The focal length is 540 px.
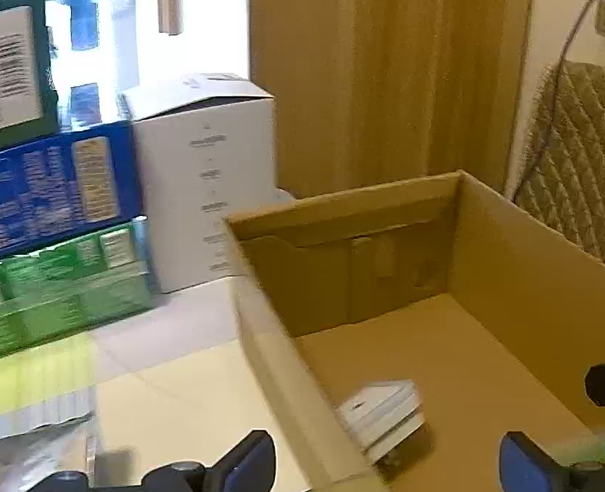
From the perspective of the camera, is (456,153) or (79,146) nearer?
(79,146)

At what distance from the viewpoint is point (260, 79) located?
67.4 centimetres

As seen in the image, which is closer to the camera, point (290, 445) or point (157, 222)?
point (290, 445)

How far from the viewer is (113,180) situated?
0.449 m

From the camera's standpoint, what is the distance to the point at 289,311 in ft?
1.480

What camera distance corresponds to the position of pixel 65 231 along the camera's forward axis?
448mm

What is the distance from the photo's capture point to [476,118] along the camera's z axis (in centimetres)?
87.6

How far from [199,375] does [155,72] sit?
3.011 feet

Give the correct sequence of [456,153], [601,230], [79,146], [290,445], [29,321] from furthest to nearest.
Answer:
[456,153], [601,230], [29,321], [79,146], [290,445]

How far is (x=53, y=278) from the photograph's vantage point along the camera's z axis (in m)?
0.452

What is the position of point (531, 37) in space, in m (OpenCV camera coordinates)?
(0.382, -0.376, 0.835)

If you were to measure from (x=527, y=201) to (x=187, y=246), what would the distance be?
22.68 inches

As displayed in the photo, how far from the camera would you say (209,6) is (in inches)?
29.63

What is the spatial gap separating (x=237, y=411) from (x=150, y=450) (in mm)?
74

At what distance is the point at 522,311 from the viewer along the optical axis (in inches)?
16.24

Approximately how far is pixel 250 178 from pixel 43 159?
0.200 metres

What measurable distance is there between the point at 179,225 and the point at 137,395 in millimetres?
169

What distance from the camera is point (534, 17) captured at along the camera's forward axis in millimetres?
815

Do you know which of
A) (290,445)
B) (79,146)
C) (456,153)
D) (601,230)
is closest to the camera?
(290,445)

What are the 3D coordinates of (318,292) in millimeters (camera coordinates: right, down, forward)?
(13, 39, 452)

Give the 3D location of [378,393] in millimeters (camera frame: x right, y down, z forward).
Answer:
(47, 93, 332)

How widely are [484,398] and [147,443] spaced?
26.5 cm

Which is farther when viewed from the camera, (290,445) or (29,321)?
(29,321)
